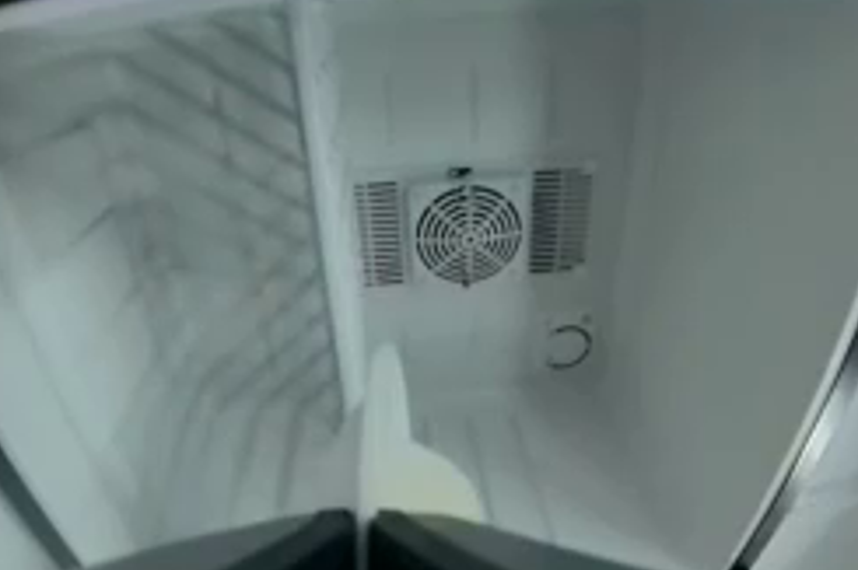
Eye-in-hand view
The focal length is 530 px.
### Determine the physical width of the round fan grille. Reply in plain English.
0.079 m, roughly.

